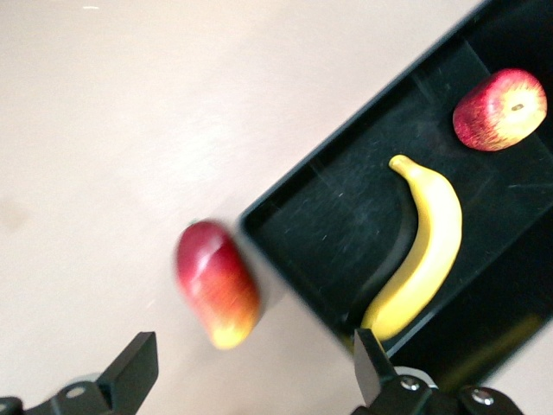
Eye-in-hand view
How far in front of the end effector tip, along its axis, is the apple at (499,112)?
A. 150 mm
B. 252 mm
A.
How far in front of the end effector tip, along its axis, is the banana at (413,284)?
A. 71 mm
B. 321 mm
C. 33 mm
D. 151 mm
D.
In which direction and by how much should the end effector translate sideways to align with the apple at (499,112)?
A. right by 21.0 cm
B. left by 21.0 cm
A.
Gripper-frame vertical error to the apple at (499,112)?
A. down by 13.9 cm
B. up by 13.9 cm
B.
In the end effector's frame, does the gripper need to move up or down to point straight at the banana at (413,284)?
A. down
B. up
A.
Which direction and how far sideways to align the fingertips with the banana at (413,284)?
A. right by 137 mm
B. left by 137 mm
A.
